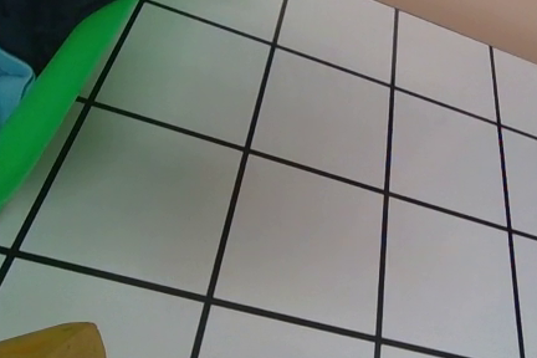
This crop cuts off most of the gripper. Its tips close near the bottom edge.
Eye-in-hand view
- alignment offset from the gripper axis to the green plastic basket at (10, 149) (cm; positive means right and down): [-10.9, -0.3]
